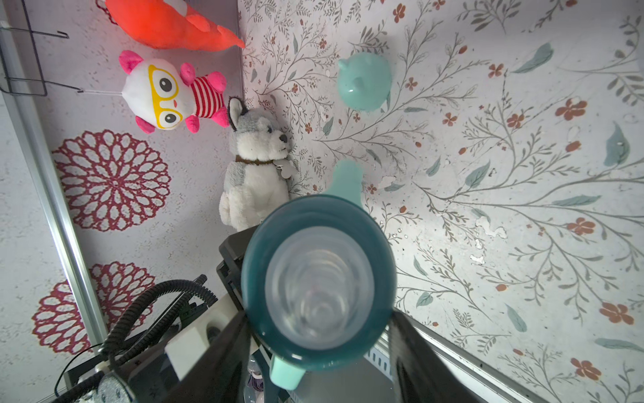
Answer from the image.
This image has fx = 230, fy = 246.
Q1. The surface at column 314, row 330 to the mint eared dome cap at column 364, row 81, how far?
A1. 265 millimeters

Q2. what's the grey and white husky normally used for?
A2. It's a plush toy, normally used for play, cuddling or decoration.

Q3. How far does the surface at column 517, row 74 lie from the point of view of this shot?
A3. 210 millimeters

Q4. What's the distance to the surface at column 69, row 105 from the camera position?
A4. 420 millimeters

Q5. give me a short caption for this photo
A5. A black gripper holds a round teal object with a pale center over a floral-patterned surface, with plush toys nearby.

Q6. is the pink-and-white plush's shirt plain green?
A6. No, its shirt has red and white stripes.

